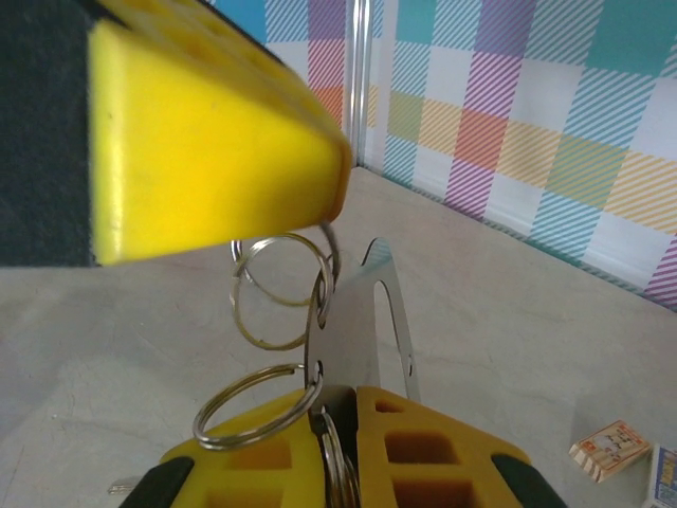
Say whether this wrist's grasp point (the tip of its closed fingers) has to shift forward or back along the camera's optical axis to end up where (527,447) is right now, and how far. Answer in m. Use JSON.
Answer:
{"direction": "forward", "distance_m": 0.264}

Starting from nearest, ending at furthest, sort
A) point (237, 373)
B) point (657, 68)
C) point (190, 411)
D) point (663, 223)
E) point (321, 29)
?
1. point (190, 411)
2. point (237, 373)
3. point (657, 68)
4. point (663, 223)
5. point (321, 29)

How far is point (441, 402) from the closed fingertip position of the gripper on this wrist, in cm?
33.5

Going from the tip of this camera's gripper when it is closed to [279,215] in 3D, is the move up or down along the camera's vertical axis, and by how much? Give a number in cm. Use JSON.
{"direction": "up", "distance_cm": 4.2}

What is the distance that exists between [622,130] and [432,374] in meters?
0.40

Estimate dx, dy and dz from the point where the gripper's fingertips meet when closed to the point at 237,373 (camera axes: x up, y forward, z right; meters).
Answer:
(-0.084, 0.327, -0.099)

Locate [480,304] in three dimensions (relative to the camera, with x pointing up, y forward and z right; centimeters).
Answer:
(-6.1, 52.1, 18.5)

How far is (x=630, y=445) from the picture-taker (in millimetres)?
345

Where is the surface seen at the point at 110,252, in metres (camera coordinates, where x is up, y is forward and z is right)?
(0.000, 0.063, -0.034)

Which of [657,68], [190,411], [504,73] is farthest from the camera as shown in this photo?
[504,73]

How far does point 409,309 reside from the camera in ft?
1.67

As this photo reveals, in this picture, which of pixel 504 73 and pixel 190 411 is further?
pixel 504 73

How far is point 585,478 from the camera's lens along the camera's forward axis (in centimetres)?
33.4

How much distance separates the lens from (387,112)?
2.783ft

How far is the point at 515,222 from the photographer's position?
0.69 metres

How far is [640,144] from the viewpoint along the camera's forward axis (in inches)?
20.38

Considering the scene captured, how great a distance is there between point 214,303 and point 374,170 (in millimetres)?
543

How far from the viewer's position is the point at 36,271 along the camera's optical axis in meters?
0.56

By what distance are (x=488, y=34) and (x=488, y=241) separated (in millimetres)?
317

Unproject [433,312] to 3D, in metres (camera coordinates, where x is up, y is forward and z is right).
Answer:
(-0.069, 0.505, 0.121)

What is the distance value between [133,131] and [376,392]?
0.213ft

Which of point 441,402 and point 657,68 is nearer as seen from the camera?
point 441,402

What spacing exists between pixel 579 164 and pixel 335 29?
1.656 feet

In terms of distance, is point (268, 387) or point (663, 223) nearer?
point (268, 387)

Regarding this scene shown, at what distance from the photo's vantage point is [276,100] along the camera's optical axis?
0.07 m

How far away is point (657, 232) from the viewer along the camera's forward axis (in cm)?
53.2

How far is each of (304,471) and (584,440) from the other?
1.250 ft
